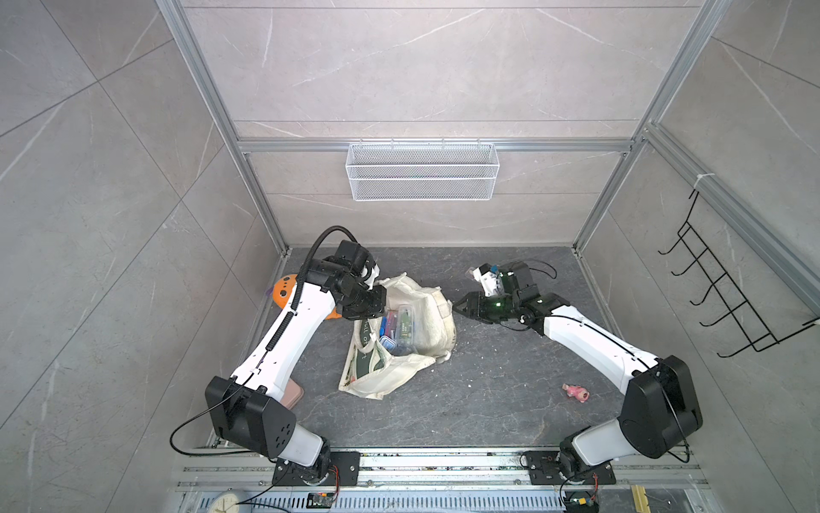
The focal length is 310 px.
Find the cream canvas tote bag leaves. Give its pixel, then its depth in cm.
(372, 371), 72.2 cm
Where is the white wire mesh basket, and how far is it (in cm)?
(442, 176), 95.5 cm
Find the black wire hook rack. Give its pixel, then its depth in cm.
(701, 260), 74.9 cm
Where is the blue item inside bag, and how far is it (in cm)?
(389, 330), 92.4 cm
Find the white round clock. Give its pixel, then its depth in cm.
(224, 502), 67.6 cm
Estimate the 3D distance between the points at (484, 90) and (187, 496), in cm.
123.8
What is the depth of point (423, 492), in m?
0.725
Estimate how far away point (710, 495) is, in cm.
72.7
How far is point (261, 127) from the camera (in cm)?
91.0
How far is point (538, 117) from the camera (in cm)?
88.9
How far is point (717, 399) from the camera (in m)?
0.707
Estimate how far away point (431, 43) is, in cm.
74.2
